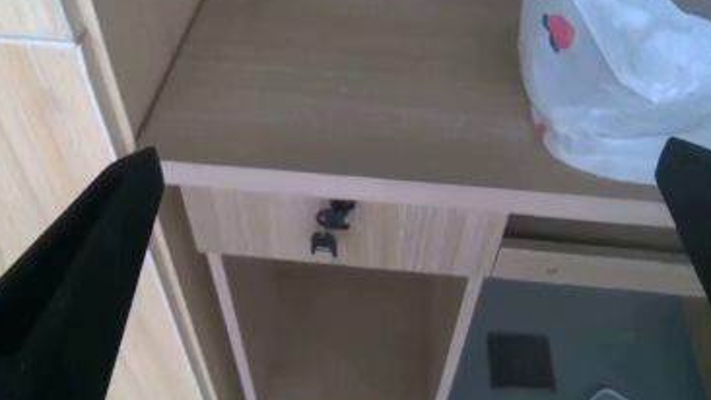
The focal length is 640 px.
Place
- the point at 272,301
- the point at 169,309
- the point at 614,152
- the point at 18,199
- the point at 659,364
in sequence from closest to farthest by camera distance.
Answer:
the point at 614,152 → the point at 18,199 → the point at 169,309 → the point at 272,301 → the point at 659,364

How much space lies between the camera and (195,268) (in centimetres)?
71.9

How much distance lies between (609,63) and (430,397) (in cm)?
65.3

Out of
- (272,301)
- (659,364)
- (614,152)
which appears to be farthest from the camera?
(659,364)

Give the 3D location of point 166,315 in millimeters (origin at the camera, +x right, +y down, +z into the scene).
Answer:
(-209, 128, 703)

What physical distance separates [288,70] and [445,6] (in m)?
0.192

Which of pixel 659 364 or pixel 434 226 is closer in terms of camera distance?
pixel 434 226

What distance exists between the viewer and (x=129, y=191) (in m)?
0.117

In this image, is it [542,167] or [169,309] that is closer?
[542,167]

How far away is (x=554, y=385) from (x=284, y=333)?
1.594 feet

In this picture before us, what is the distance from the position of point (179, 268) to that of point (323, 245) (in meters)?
0.189

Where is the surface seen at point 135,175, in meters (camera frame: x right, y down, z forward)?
(-0.042, -0.005, 0.121)

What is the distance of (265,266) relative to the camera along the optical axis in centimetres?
88.3

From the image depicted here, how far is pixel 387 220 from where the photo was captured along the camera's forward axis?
57.0 centimetres

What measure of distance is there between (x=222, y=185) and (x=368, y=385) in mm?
565

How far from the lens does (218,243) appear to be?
2.025ft

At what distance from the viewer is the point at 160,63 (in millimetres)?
574

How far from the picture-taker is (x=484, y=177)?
0.527m

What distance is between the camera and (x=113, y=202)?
11.1 centimetres

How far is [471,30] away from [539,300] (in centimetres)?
72.8

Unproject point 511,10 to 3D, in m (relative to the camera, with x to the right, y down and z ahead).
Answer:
(0.165, -0.199, 0.669)

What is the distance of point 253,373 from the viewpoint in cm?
88.2

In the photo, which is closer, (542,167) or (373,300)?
(542,167)
